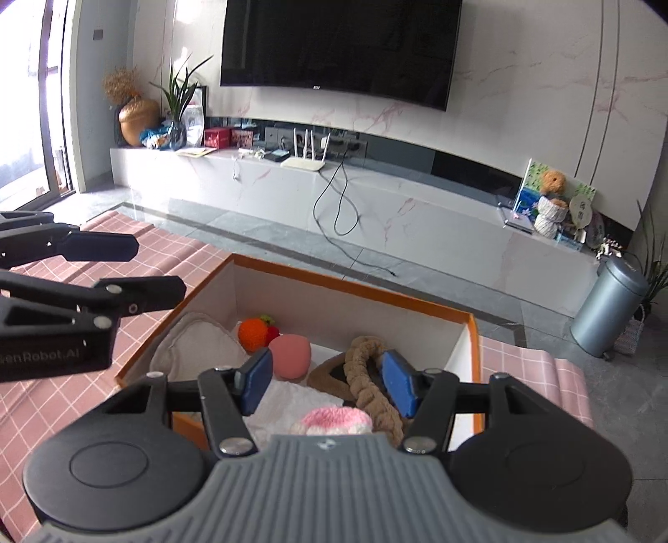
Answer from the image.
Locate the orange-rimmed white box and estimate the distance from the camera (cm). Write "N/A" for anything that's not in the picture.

(351,288), 35.1 centimetres

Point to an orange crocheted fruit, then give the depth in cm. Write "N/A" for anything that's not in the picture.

(253,332), 37.9 centimetres

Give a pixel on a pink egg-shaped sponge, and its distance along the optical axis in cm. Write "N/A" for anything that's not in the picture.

(289,351), 37.2 centimetres

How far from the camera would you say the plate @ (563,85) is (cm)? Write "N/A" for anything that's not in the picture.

N/A

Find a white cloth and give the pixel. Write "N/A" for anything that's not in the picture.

(201,347)

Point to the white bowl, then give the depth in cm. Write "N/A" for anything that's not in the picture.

N/A

